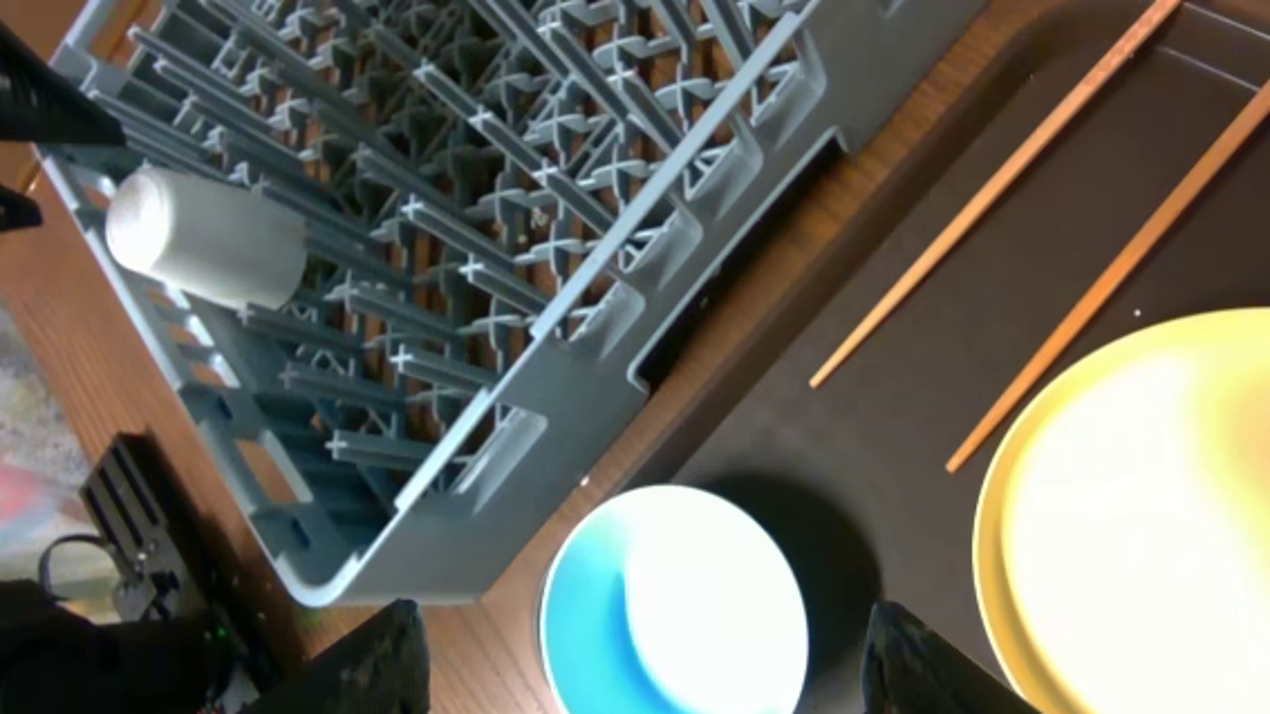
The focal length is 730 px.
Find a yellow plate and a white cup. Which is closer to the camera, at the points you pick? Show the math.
Yellow plate: pixel (1168, 545), depth: about 26.8 cm
White cup: pixel (198, 233), depth: about 39.1 cm
Depths: 26.8 < 39.1
Closer to the camera: yellow plate
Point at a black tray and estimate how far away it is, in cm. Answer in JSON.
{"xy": [825, 457], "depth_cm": 32.9}
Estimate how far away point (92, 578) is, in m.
0.51
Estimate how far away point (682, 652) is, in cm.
33.8
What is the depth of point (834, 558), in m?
0.32
